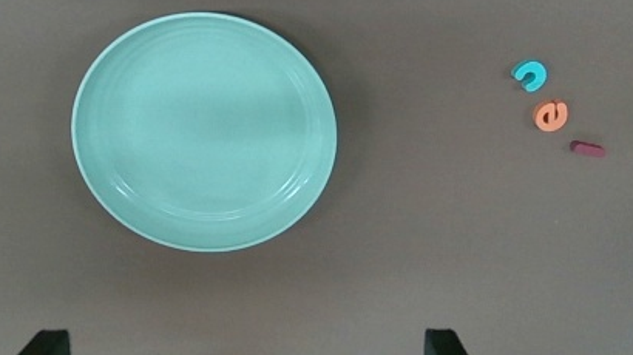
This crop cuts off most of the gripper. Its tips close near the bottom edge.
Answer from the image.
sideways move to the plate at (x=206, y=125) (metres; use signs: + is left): 0.053
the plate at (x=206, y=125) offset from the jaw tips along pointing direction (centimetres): 30.4
